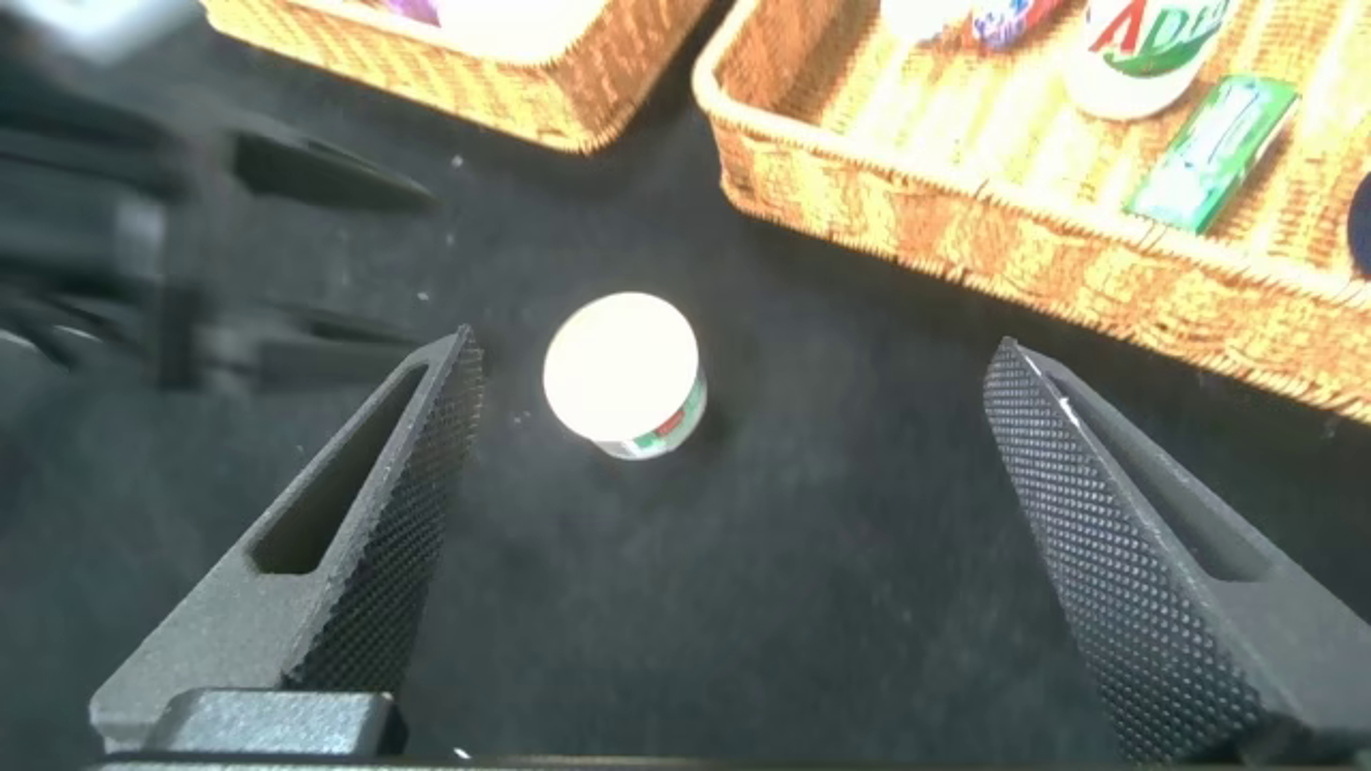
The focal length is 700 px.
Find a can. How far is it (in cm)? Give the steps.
Location: (620, 375)
Edges: (608, 297), (638, 459)
Span in pixels = sqrt((638 - 608)**2 + (459 - 297)**2) = 165 px
Real span ~ 7.2 cm
Depth = focal length * real span / span in pixels = 700 * 7.2 / 165 = 30.5 cm
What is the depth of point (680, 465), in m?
0.310
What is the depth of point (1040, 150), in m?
0.318
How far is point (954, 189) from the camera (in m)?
0.253
